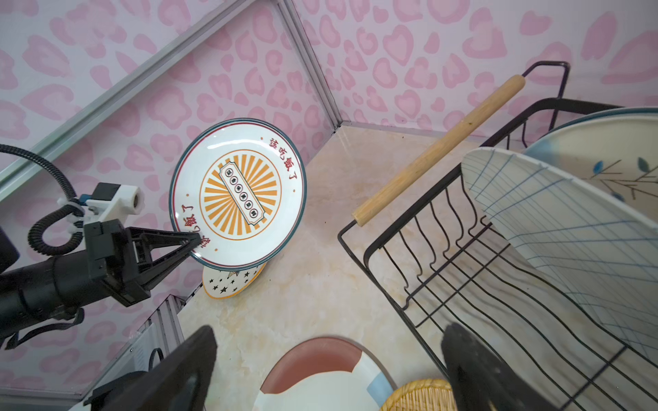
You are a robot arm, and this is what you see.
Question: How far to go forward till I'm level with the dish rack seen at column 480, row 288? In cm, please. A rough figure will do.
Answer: 18 cm from the fingertips.

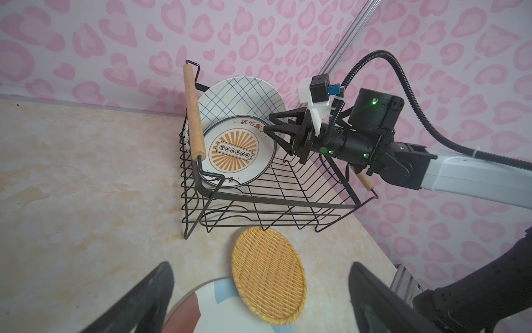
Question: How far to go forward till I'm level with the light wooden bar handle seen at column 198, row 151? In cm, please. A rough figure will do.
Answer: 15 cm from the fingertips.

